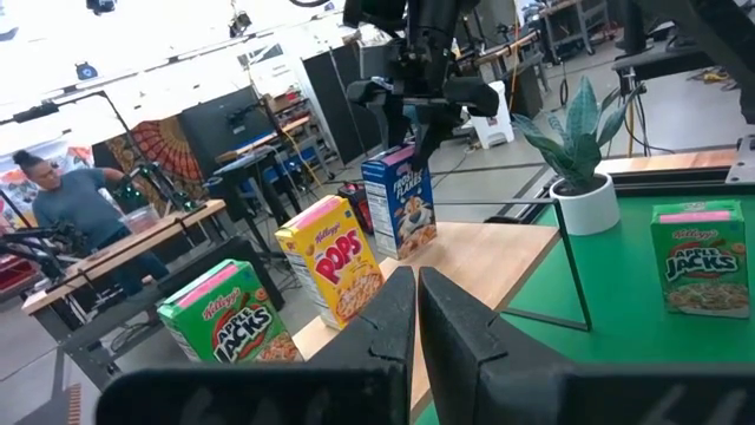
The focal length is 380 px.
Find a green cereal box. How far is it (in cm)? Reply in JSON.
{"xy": [698, 229], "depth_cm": 37.9}
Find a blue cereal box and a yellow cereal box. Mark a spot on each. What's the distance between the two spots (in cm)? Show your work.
Blue cereal box: at (399, 188), depth: about 44.3 cm
Yellow cereal box: at (321, 237), depth: about 37.8 cm
Offset across the image: about 9.6 cm
Depth offset = 44.3 - 37.8 = 6.5 cm
Distance = sqrt(offset across the image^2 + depth offset^2) = sqrt(9.6^2 + 6.5^2) = 11.6 cm
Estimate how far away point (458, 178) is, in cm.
383.8
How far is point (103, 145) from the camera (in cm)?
373.5
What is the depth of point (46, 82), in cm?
394.1
